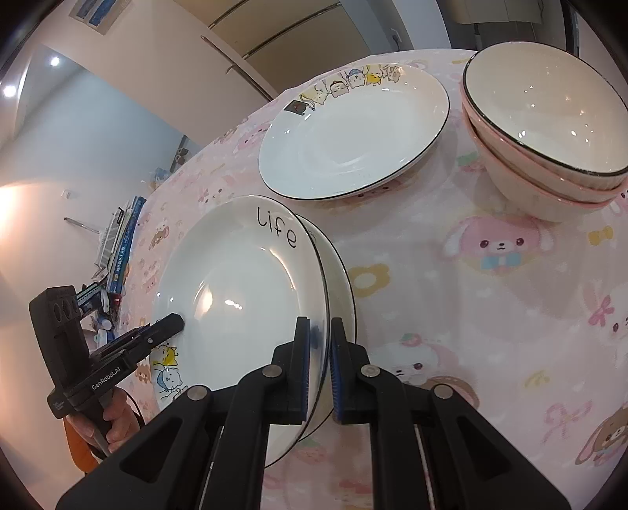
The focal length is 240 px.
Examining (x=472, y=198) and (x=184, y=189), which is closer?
(x=472, y=198)

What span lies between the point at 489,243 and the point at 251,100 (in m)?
1.751

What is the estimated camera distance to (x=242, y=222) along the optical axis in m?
0.190

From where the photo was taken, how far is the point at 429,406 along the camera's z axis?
0.204 feet

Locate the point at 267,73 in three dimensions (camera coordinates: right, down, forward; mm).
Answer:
(-222, -908, 890)

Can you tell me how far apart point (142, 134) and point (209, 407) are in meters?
3.696

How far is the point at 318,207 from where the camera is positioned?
0.217 metres

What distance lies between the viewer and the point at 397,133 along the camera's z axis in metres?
0.199

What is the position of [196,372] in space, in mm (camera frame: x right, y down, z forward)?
(-110, 104, 189)

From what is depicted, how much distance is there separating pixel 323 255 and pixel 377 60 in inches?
13.36

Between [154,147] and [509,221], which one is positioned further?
[154,147]

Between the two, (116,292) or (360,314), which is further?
(116,292)

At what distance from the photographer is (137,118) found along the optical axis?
2.214 metres

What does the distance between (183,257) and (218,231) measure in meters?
0.050

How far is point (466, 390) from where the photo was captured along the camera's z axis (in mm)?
112

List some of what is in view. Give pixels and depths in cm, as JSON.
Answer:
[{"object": "matching plate", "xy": [340, 283], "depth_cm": 13.1}]

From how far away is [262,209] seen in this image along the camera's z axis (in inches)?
6.82

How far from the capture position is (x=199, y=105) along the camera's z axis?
1.346 meters
